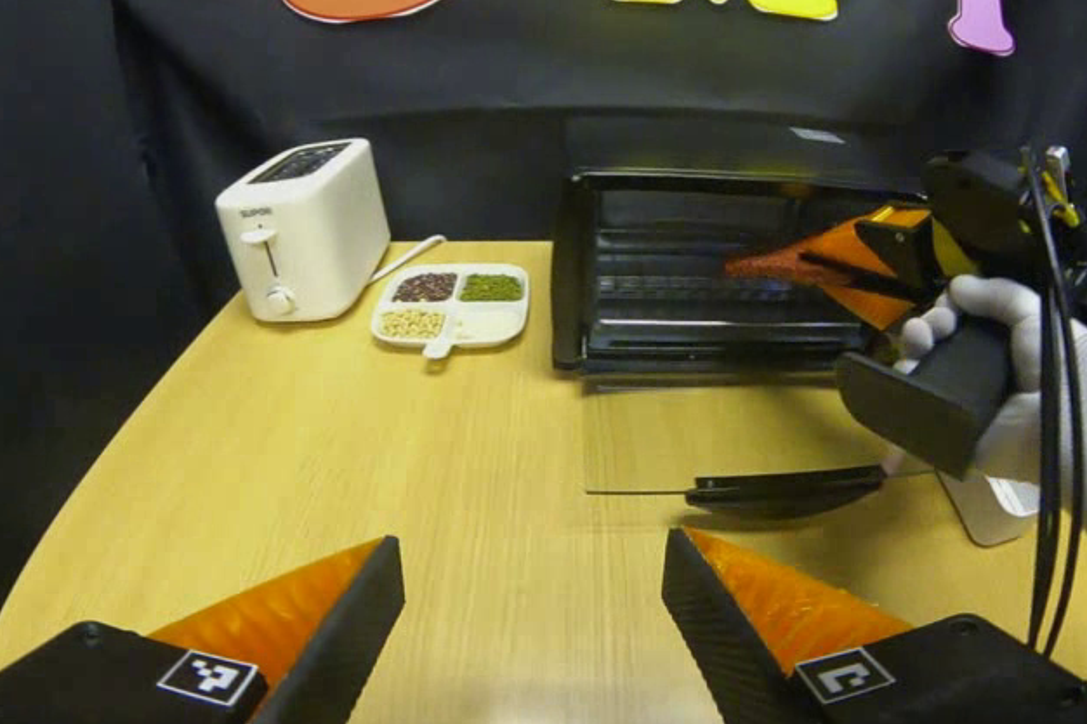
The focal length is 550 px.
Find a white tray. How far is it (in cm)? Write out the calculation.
Pixel: (480, 322)
Endpoints: (373, 313), (528, 308)
Size in pixels = sqrt((528 - 373)^2 + (313 - 308)^2) = 155 px
True size: about 15.1 cm
Distance = focal length * true size / size in pixels = 550 * 15.1 / 155 = 53.6 cm
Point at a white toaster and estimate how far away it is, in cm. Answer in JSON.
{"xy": [303, 209], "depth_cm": 45.6}
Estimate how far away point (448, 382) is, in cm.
45.5
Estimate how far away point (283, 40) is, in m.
0.572
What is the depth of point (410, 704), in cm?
21.5
